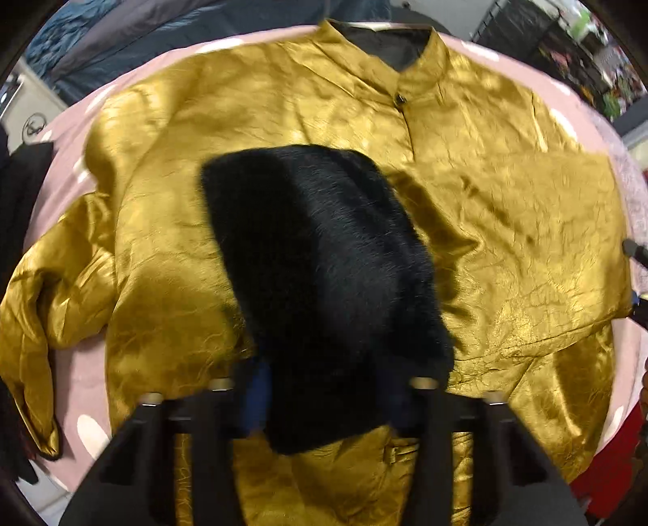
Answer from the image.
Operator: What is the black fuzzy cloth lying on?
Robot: The black fuzzy cloth is lying on the shiny gold garment.
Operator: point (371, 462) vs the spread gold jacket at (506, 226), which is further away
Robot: spread gold jacket at (506, 226)
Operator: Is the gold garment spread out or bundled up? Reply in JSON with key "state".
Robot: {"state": "spread out"}
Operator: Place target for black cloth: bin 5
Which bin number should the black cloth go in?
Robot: The black cloth should go in bin 5.
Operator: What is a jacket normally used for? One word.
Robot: Wearing
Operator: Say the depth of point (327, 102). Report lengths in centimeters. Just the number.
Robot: 15.8
